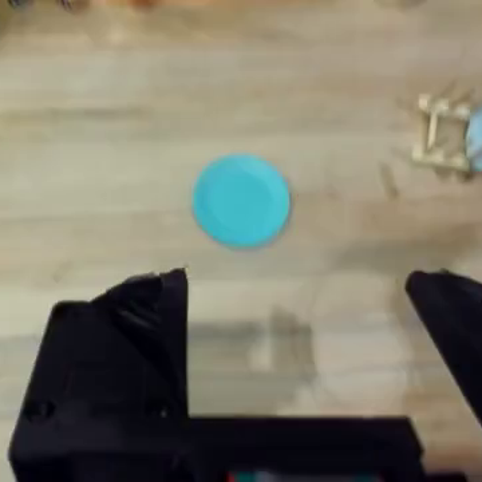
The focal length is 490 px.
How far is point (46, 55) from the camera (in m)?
0.62
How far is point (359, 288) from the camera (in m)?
0.57
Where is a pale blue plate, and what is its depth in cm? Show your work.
Position in the image: (240, 189)
Edges: (193, 200), (289, 200)
Size in pixels = 289 - 193 = 96 px
True size ≈ 11.5 cm
Depth = focal length × true size / size in pixels = 490 × 11.5 / 96 = 58.7 cm
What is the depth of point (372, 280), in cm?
57.3
